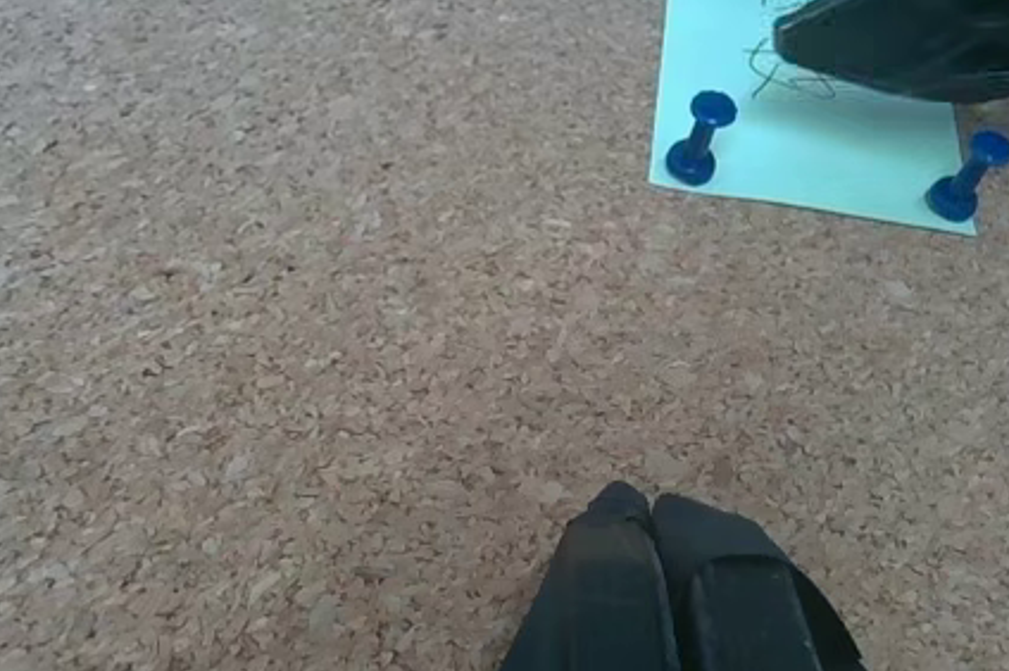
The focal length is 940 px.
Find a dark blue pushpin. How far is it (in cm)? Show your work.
Position in the image: (693, 165)
Opposite edges: (683, 182), (718, 91)
Span in pixels = √((718 - 683)² + (182 - 91)²) = 97 px
Real span ≈ 1.4 cm
Distance = focal length × real span / span in pixels = 940 × 1.4 / 97 = 13.6 cm
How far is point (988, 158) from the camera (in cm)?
13.6
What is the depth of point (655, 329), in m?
0.13
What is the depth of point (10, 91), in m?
0.14
